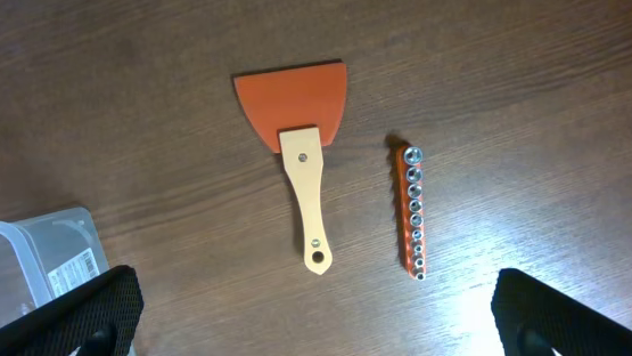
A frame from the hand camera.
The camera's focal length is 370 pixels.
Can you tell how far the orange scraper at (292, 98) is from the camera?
12.7in
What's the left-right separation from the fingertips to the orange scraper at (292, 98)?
Left by 0.8in
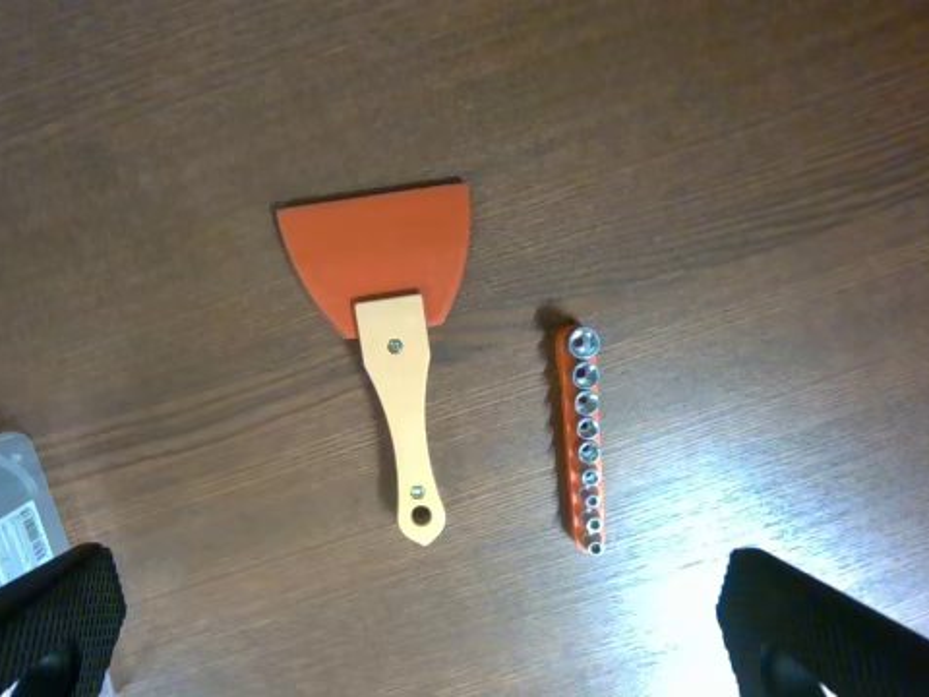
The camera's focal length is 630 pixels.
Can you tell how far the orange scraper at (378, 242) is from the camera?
12.6in
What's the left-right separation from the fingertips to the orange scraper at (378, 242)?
Left by 0.8in
